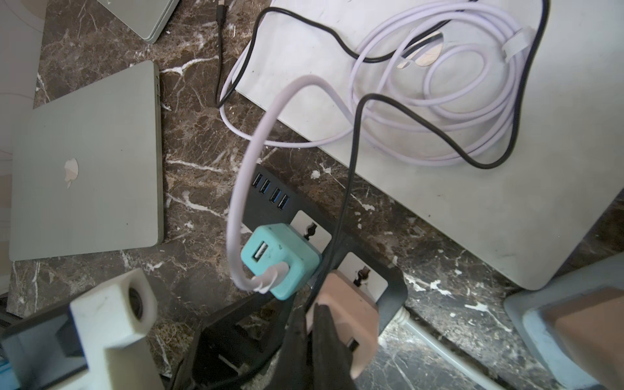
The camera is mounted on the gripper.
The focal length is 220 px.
(1) Can you tell how far pixel (227, 101) is from the camera, in centimeters?
Solution: About 24.3 centimetres
(2) Which has the larger depth value, pixel (174, 108) or the strip at (270, 213)?
Solution: Pixel (174, 108)
(3) Which one is farther, camera-wise: pixel (198, 344) or pixel (297, 174)?
Solution: Pixel (297, 174)
(4) Report the depth value at pixel (263, 317). In centimeters, please.
Solution: About 21.3 centimetres
(5) For this image, is the camera closer to pixel (532, 257) or not, when compared with pixel (438, 45)? Return a boolean.
Solution: True
